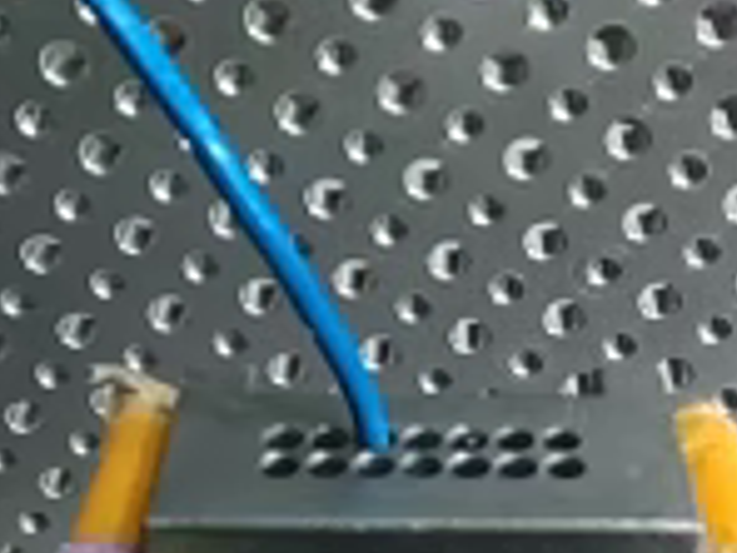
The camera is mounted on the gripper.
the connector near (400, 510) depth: 11.4 cm
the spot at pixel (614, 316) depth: 30.9 cm
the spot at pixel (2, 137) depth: 29.0 cm
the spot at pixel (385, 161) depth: 29.0 cm
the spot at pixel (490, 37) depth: 27.3 cm
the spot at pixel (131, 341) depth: 31.8 cm
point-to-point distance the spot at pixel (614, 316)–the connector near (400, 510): 20.1 cm
